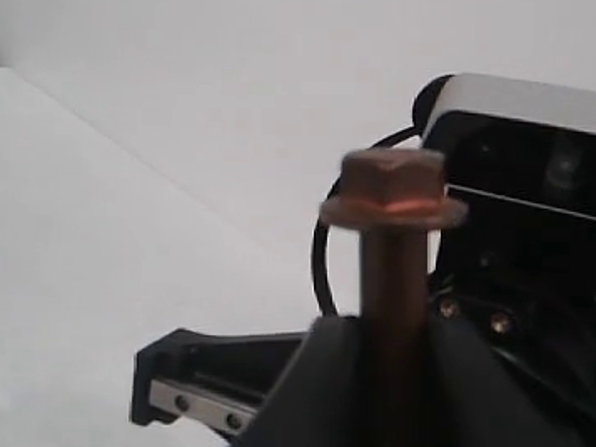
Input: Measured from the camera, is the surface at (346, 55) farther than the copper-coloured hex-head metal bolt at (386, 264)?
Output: Yes.
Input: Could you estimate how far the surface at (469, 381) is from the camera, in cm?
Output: ~10cm.
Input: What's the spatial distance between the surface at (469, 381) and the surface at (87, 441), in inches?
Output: ~15in.
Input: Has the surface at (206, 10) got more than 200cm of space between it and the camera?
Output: No.
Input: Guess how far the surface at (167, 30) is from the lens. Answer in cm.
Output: ~76cm.
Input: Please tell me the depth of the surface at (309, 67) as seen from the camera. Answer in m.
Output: ~0.72m.
